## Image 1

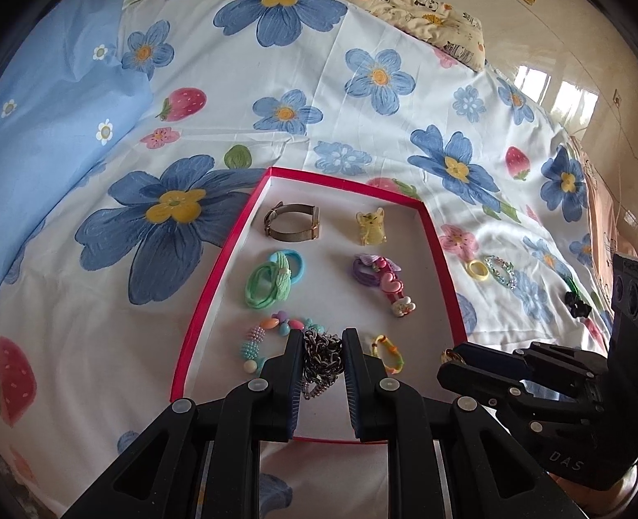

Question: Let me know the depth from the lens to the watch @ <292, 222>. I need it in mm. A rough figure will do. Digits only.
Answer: 279

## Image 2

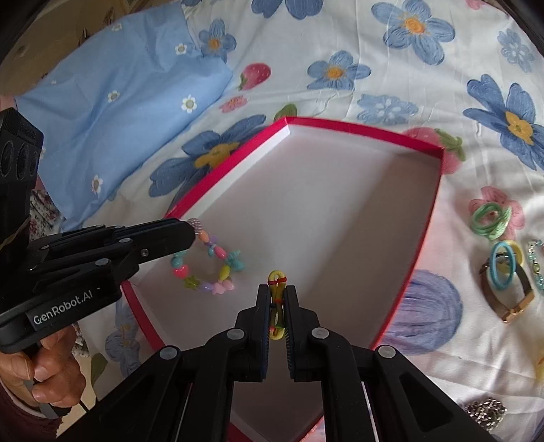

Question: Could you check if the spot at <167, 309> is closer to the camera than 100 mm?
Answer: No

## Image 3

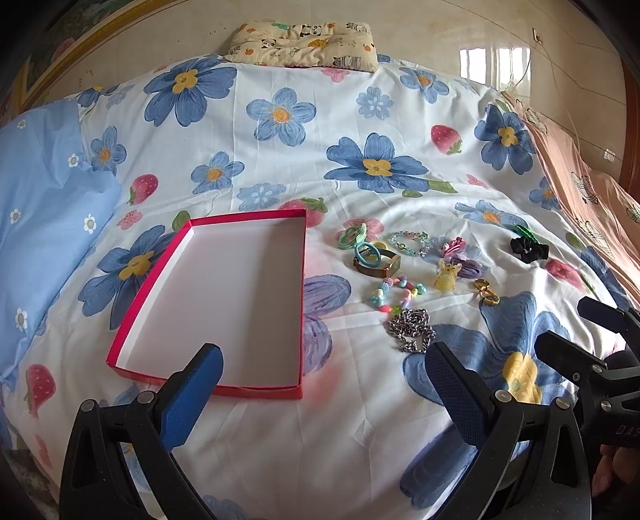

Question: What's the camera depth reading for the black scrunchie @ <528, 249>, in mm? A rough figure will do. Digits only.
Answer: 324

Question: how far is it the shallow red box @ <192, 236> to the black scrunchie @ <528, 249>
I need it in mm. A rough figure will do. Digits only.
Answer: 597

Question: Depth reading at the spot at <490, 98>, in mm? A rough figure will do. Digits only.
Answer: 588

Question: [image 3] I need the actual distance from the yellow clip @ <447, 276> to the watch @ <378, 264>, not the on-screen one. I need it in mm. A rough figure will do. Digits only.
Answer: 97

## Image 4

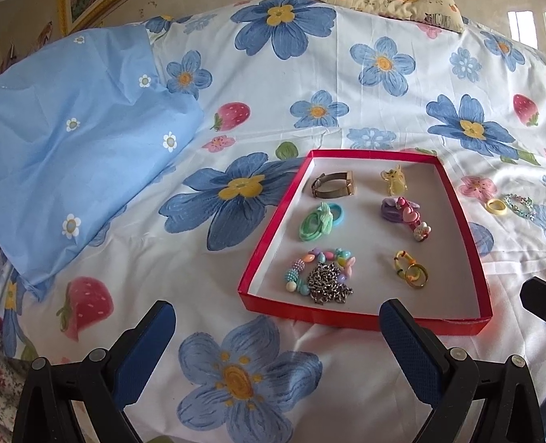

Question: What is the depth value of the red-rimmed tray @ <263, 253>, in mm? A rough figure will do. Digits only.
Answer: 245

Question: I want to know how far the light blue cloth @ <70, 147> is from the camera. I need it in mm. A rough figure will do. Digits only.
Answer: 424

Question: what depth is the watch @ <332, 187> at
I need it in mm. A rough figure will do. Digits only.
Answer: 347

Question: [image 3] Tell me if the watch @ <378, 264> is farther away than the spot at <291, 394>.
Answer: Yes

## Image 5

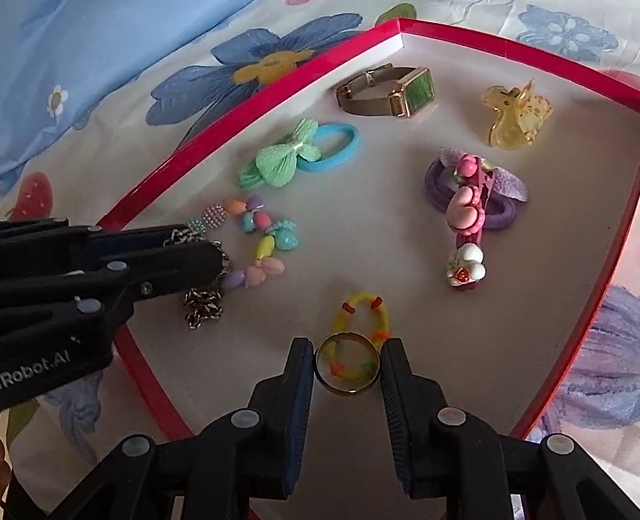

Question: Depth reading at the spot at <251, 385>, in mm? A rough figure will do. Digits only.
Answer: 137

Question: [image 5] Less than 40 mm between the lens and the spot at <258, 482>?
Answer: No

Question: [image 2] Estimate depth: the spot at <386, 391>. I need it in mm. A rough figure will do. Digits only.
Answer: 46

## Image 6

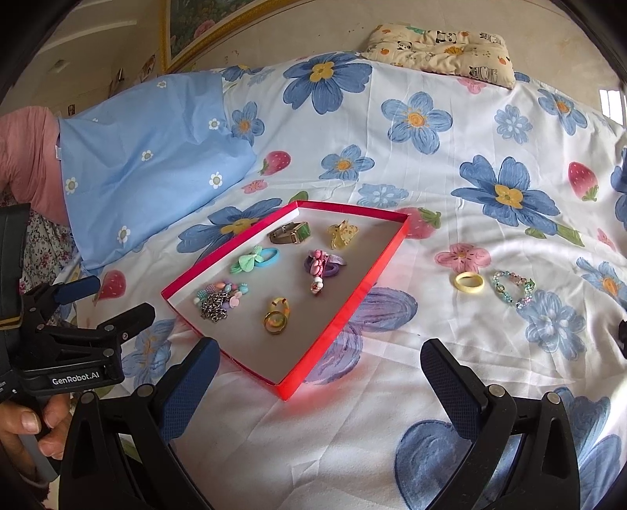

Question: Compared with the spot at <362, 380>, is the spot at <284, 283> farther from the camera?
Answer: Yes

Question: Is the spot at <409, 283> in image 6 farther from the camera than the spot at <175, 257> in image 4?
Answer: No

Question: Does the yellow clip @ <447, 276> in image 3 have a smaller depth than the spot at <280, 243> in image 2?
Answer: No

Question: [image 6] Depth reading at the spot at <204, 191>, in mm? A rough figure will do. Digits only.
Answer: 619

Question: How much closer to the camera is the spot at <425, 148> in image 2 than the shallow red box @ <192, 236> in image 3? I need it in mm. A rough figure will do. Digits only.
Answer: 210

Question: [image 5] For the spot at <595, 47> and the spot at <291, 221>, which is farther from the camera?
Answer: spot at <595, 47>

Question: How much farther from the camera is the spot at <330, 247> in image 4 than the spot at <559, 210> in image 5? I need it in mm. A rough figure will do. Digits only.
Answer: 115

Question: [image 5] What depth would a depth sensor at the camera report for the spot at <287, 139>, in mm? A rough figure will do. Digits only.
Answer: 201

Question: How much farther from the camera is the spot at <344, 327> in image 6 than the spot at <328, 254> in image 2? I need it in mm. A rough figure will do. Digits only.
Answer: 59

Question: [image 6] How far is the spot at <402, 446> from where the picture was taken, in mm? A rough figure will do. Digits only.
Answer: 117

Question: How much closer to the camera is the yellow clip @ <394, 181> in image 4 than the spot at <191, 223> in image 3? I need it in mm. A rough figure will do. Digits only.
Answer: 84

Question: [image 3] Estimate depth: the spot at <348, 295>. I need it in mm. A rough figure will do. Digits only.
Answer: 282

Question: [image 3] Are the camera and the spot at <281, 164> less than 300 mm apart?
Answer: No

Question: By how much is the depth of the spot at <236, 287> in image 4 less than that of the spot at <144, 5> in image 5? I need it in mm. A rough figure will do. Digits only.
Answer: 146

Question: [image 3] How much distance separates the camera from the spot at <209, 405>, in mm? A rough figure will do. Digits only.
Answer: 178

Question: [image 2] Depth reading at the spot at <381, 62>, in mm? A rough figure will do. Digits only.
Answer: 333

